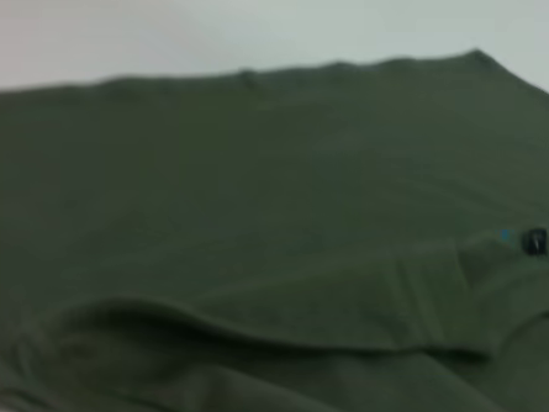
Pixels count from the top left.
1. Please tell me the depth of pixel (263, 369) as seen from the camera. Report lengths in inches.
Somewhere near 11.4 inches.
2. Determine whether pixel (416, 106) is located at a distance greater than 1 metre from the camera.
No
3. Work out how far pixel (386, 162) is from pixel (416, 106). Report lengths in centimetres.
I get 10.5 centimetres.
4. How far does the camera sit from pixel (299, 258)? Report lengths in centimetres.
It's about 35.6 centimetres away.
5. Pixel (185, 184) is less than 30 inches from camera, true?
Yes
